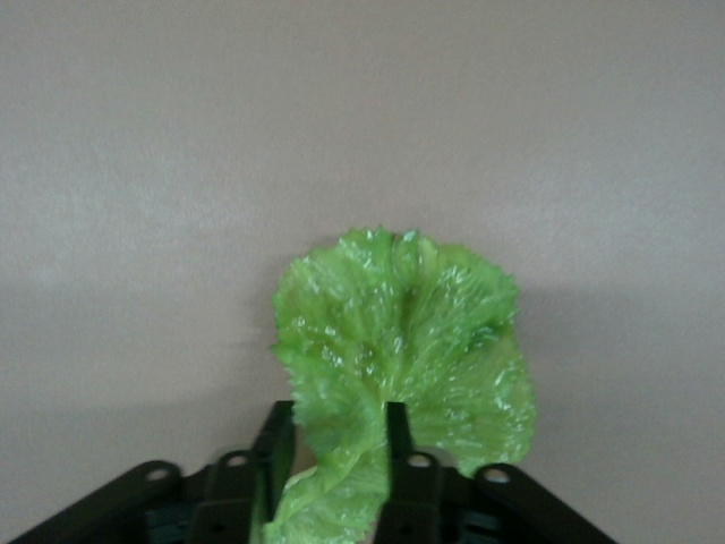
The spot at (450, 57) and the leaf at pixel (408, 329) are 12.5 cm apart.
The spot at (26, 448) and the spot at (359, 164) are 18.7 cm apart.
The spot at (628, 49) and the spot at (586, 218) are 8.4 cm apart.
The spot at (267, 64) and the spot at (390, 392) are 15.2 cm apart.
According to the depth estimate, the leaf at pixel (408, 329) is 18.3 cm from the camera.
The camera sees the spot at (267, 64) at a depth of 19.1 cm.
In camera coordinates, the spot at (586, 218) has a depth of 20.8 cm.
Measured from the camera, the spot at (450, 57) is 20.0 cm away.
